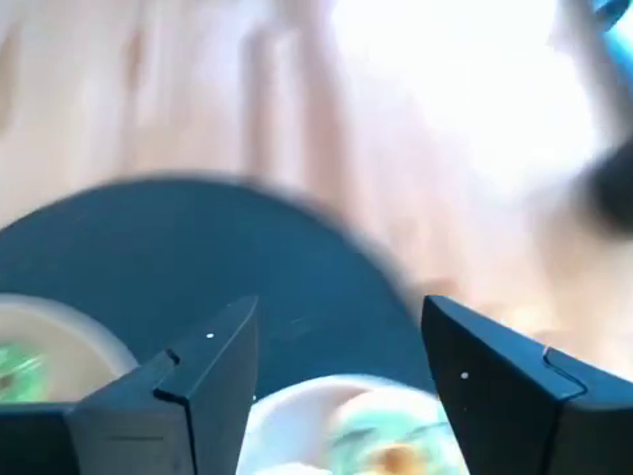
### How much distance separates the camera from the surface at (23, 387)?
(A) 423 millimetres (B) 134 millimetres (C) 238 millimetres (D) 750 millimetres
(C) 238 millimetres

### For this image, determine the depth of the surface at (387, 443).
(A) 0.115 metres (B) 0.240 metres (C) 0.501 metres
(B) 0.240 metres

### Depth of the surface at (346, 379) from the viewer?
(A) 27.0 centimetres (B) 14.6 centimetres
(A) 27.0 centimetres

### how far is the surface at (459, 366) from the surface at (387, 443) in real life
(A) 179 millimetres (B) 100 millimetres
(A) 179 millimetres

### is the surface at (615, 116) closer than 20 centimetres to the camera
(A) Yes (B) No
(B) No

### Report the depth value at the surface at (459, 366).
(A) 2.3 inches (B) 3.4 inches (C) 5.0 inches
(B) 3.4 inches

